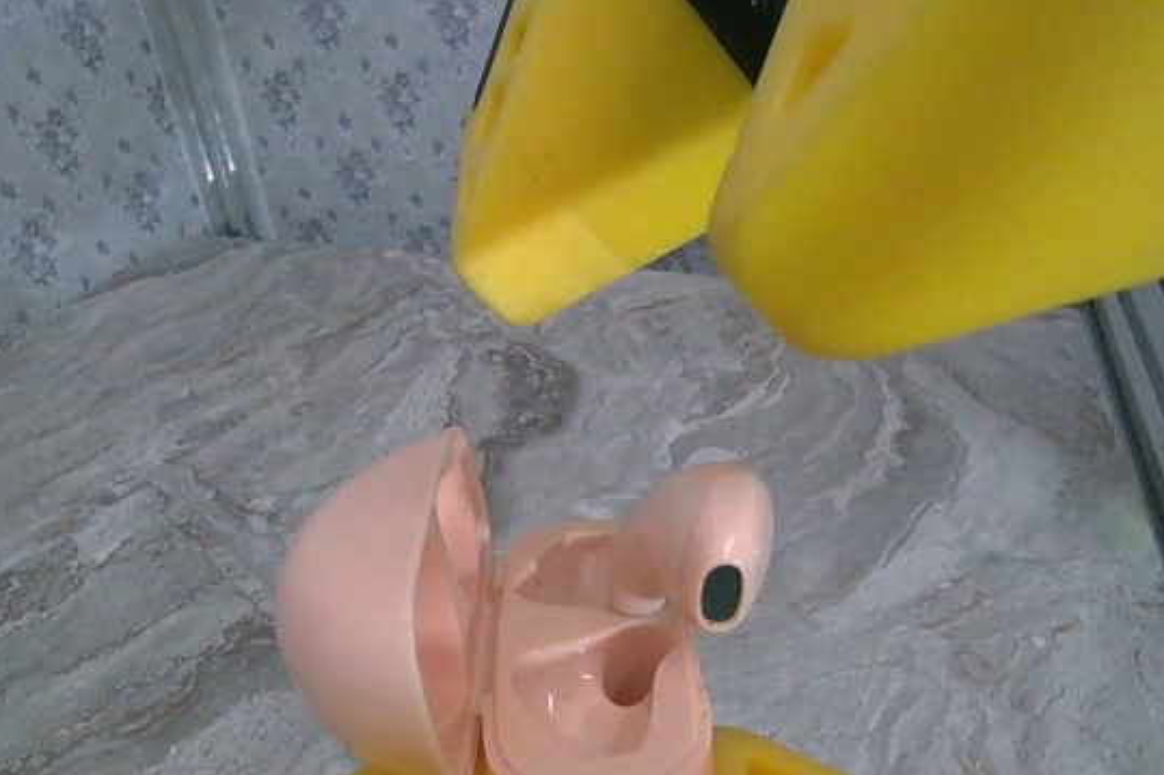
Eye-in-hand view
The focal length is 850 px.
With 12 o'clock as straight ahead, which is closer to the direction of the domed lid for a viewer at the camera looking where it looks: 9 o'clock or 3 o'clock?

9 o'clock

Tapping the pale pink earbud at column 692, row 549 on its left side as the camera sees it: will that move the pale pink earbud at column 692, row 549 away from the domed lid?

yes

